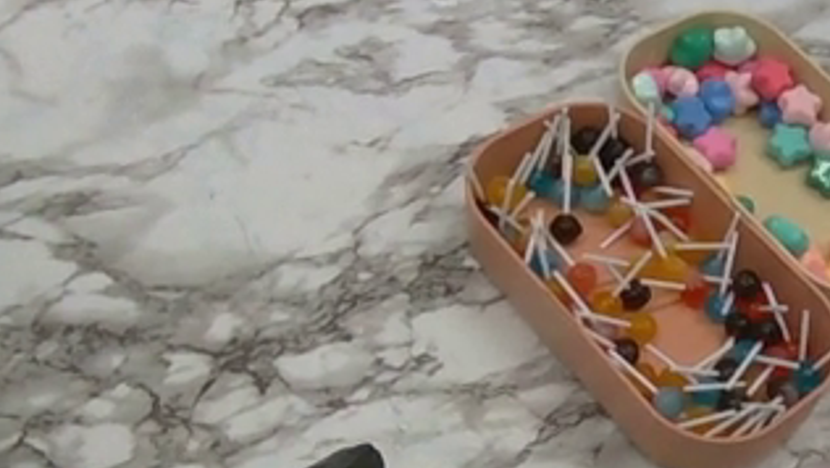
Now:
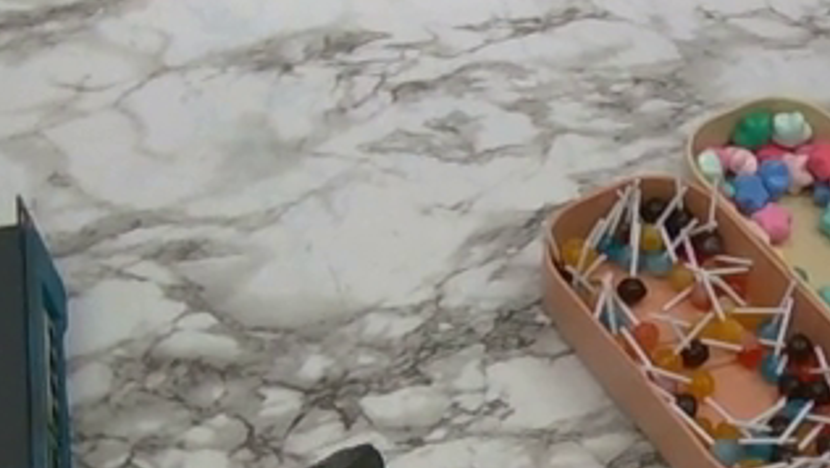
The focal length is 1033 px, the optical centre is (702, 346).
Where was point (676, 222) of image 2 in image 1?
[610, 152]
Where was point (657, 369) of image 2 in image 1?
[595, 314]
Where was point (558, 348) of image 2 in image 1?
[488, 294]
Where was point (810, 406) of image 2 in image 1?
[759, 346]
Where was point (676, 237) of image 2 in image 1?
[611, 169]
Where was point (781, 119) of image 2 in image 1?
[722, 35]
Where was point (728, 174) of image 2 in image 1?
[667, 97]
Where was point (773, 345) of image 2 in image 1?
[719, 282]
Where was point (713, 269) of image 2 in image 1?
[652, 202]
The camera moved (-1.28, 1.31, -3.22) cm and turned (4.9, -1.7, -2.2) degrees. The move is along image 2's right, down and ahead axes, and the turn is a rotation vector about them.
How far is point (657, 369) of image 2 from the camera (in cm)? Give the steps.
In image 1: (595, 314)
Lens distortion: small
Without the rotation = (595, 314) rotated by (-4.9, 1.7, 2.2) degrees = (625, 399)
Disparity in x = 625 - 657 = -32 px
Pixels from centre = 625 - 702 = -77 px
Depth = (focal length * move right - pixels from centre * move ahead) / disparity = (1033 * (-1.28) - (-77) * (-3.22)) / (-32) = (-1322.24 - 247.94) / (-32) = -1570.18 / (-32) = 49.1 cm
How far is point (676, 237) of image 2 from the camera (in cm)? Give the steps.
In image 1: (611, 169)
Lens distortion: small
Without the rotation = (611, 169) rotated by (-4.9, 1.7, 2.2) degrees = (648, 256)
Disparity in x = 648 - 676 = -28 px
Pixels from centre = 648 - 702 = -54 px
Depth = (focal length * move right - pixels from centre * move ahead) / disparity = (1033 * (-1.28) - (-54) * (-3.22)) / (-28) = (-1322.24 - 173.88) / (-28) = -1496.12 / (-28) = 53.4 cm
